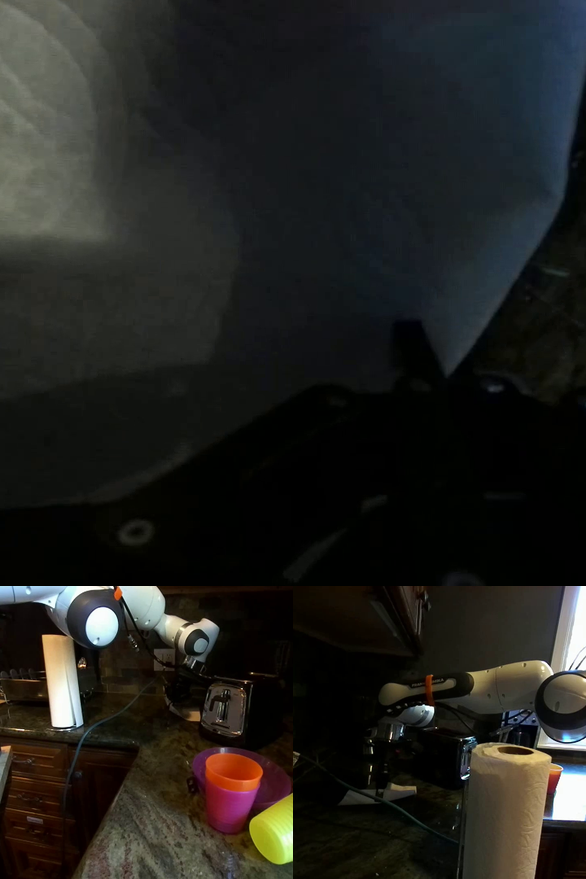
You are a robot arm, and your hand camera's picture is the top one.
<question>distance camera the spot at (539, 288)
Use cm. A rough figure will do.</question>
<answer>20 cm</answer>
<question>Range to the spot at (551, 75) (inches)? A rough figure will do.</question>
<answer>6 in</answer>
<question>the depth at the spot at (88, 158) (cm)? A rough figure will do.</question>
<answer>13 cm</answer>
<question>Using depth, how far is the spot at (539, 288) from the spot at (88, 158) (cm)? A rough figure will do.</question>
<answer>15 cm</answer>
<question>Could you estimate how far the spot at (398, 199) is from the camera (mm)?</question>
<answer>155 mm</answer>
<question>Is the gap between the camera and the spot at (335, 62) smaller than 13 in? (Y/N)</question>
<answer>Y</answer>
